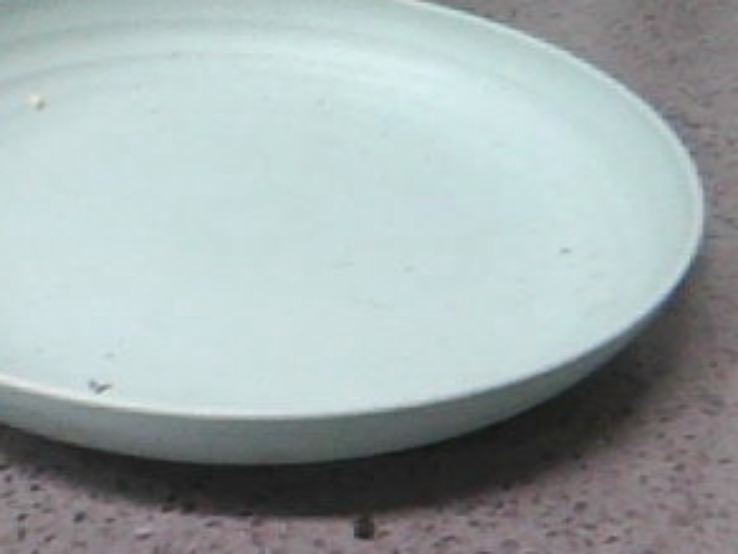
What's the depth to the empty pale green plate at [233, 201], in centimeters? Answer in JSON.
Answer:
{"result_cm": 29.8}
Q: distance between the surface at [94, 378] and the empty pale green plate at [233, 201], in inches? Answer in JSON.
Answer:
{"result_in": 3.0}
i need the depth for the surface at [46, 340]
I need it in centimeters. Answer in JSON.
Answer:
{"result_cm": 24.6}
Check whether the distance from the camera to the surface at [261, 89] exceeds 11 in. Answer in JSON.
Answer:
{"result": true}
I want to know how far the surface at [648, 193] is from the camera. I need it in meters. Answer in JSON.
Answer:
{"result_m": 0.289}
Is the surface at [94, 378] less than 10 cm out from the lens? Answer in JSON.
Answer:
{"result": false}
